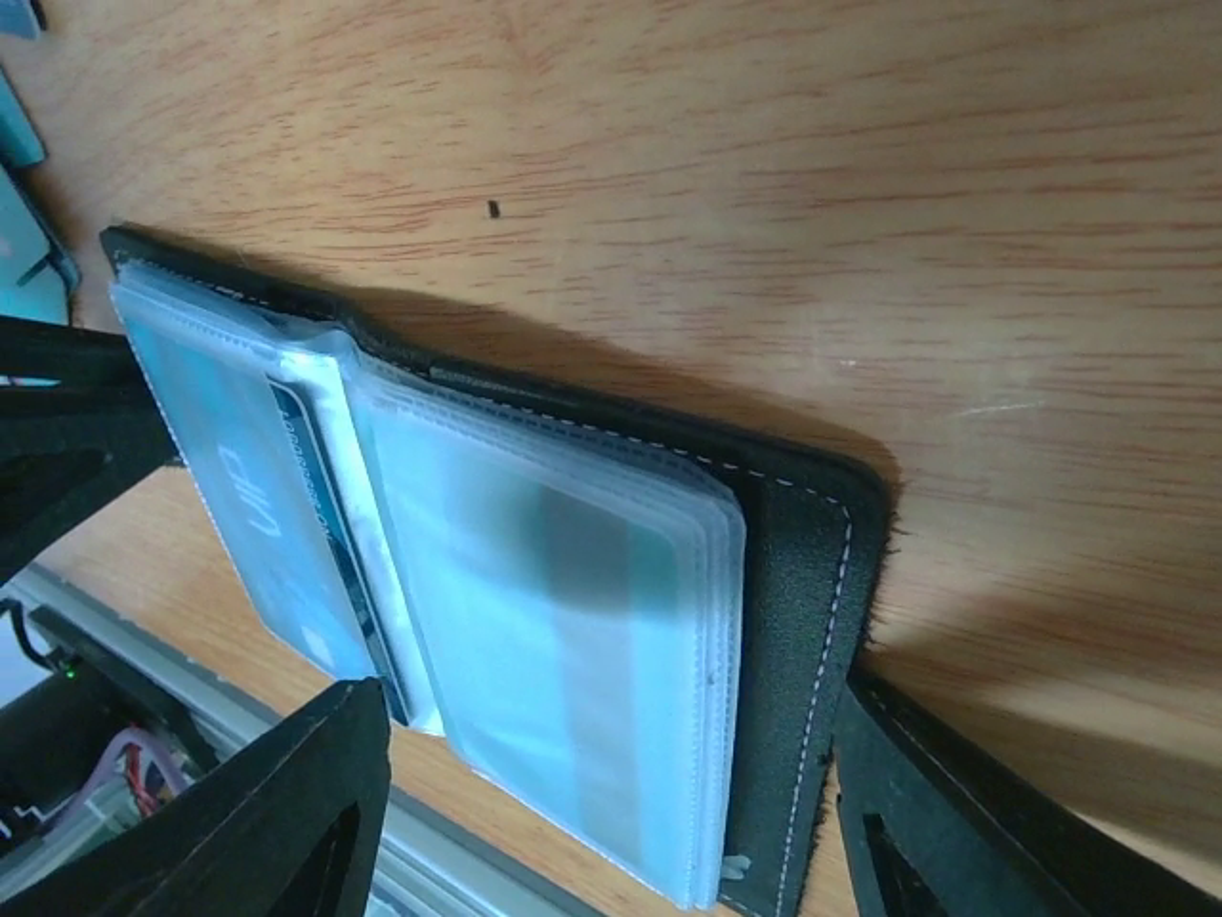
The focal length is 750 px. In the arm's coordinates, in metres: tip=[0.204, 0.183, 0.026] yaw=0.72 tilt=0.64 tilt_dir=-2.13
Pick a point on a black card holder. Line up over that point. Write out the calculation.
Black card holder: at (816, 507)
Where the gripper would land: (643, 679)
Error right in the picture ≈ 0.016 m
Error up in the picture ≈ 0.032 m
Picture right, in the arm's axes = (cos(yaw), sin(yaw)) = (cos(0.72), sin(0.72)) = (0.752, 0.659)
Picture up, in the arm's axes = (-sin(yaw), cos(yaw)) = (-0.659, 0.752)
Move = error right × picture right + error up × picture up = 0.016 × (0.752, 0.659) + 0.032 × (-0.659, 0.752) = (-0.009, 0.035) m
New position = tip + move = (0.204, 0.183) + (-0.009, 0.035) = (0.195, 0.218) m
Distance to move = √((-0.009)² + 0.035²) = 0.036 m
Lined up before moving (within 0.02 m)? 0.036 ≥ 0.02, so no
